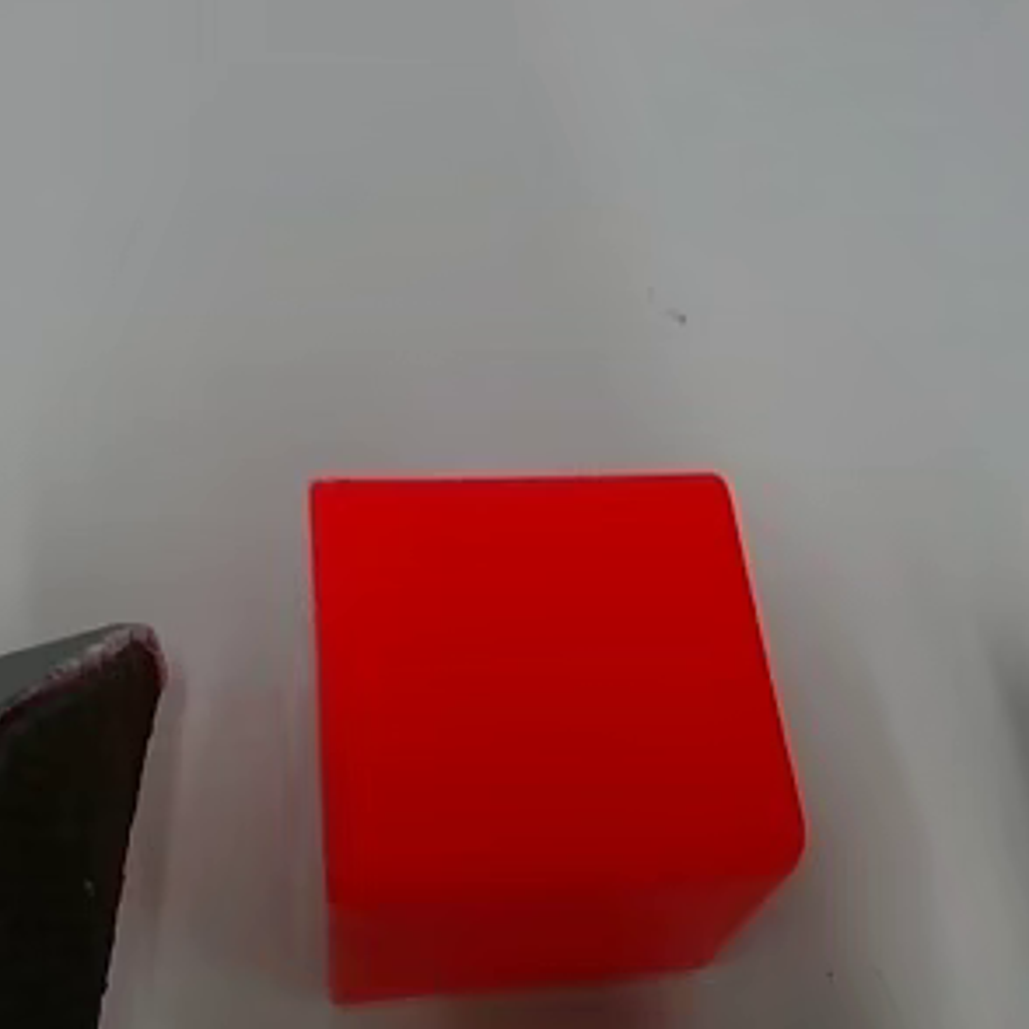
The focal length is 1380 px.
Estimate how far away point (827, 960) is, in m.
0.11
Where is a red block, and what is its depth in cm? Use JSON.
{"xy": [554, 775], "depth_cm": 8.5}
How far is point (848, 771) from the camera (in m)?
0.12
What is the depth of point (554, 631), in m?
0.09
